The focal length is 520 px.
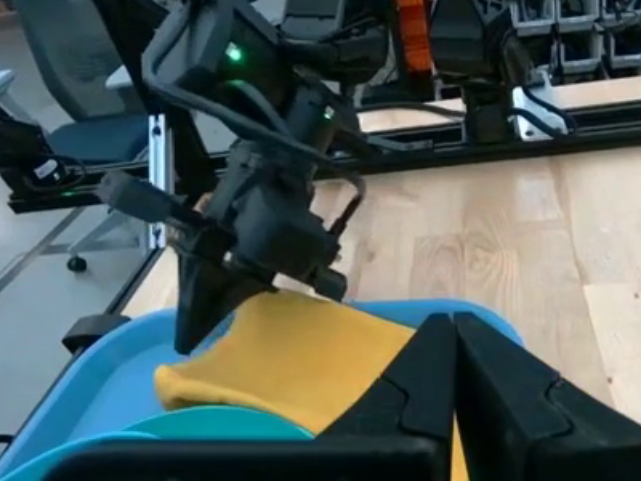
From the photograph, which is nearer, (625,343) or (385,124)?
(625,343)

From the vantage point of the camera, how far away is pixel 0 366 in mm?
1891

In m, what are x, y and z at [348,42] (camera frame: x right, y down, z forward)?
(0.020, -0.133, 0.351)

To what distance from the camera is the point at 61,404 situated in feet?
1.376

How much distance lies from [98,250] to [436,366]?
8.073 ft

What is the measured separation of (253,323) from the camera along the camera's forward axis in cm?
41.0

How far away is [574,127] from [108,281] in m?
1.957

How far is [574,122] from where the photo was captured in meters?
0.526

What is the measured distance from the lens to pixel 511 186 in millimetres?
513

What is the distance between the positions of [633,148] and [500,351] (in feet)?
1.766

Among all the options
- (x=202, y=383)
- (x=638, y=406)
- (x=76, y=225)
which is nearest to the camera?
(x=638, y=406)

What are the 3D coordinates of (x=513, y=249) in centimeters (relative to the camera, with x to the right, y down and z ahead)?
(17.0, 0.8, 43.8)

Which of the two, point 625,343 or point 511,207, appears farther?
point 511,207

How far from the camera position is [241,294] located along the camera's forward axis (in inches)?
14.79

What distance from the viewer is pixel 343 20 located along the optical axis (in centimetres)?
35.4

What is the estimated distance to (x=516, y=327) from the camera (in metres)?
0.370

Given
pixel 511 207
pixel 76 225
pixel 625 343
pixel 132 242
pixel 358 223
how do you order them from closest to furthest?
pixel 625 343
pixel 511 207
pixel 358 223
pixel 132 242
pixel 76 225

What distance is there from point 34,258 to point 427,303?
95.43 inches

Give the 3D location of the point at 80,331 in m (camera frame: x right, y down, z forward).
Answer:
(-0.213, 0.082, 0.503)

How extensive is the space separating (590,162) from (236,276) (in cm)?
38.1

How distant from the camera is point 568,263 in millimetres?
406

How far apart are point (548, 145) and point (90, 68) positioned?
200.8 cm

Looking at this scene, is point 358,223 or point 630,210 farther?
point 358,223
